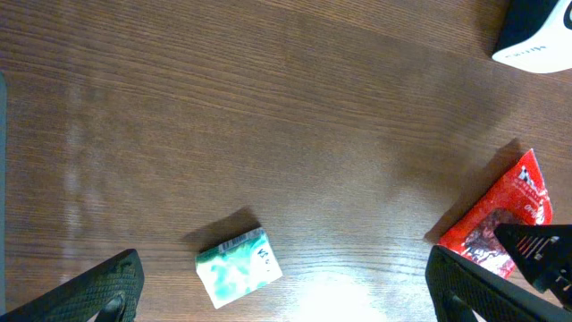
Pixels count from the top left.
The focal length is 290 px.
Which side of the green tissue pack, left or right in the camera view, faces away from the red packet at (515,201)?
left

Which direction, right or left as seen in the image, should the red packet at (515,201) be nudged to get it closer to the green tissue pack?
left

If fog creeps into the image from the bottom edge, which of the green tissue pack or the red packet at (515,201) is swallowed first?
the green tissue pack

